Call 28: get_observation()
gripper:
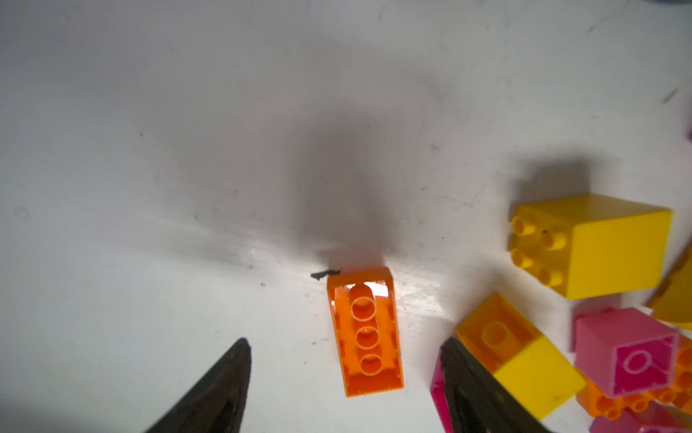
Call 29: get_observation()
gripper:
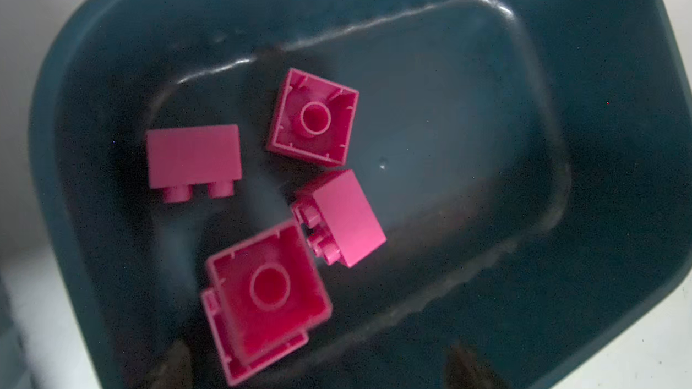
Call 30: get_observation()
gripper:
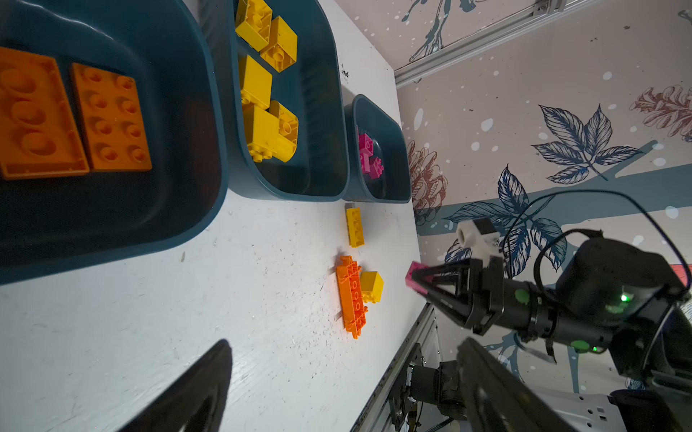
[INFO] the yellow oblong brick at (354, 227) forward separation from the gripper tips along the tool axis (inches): 12.0
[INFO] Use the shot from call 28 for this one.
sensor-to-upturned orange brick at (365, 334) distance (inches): 5.0
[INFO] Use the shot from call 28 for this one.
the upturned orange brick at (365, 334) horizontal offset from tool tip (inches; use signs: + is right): +0.5
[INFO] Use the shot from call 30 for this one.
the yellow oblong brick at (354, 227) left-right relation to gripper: right
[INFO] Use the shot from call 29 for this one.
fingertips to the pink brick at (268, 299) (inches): 1.7
